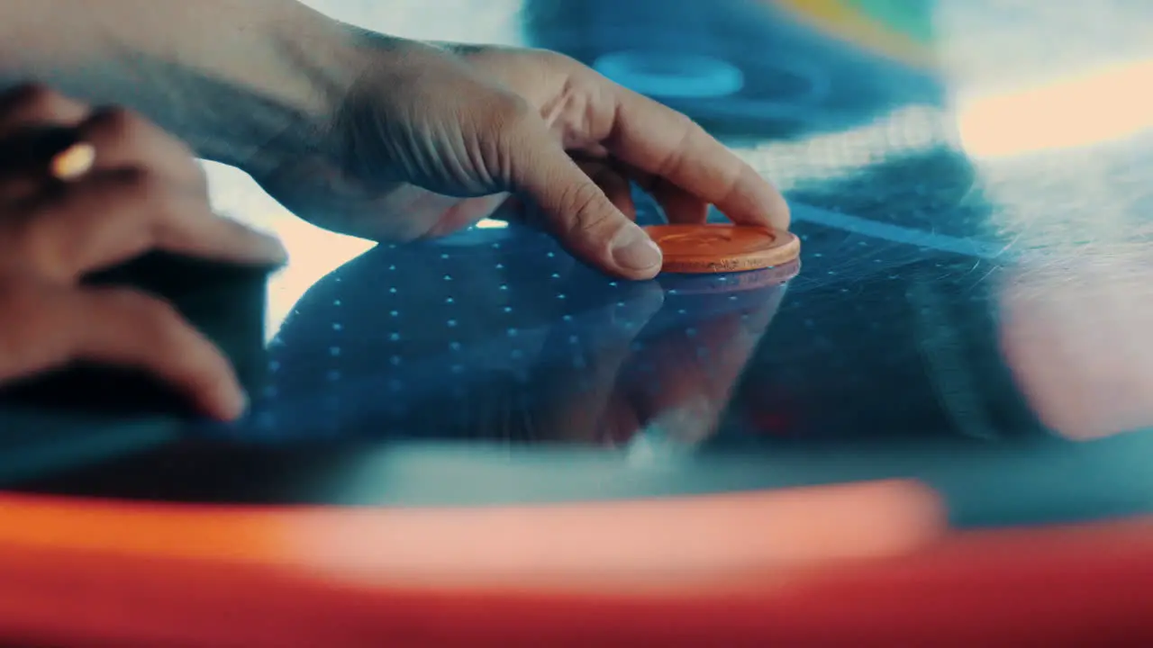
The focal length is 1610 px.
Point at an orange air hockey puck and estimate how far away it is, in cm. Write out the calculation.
Pixel: (721, 248)
Endpoints: (658, 246), (799, 249)
Apparent span = √((799 − 658)² + (249 − 246)²) = 141 px
Physical span ≈ 6.1 cm
Distance from the camera = focal length × physical span ÷ apparent span = 1610 × 6.1 ÷ 141 = 69.7 cm
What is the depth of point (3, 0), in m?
0.627
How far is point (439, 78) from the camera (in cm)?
66.3
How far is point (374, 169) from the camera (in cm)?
69.8
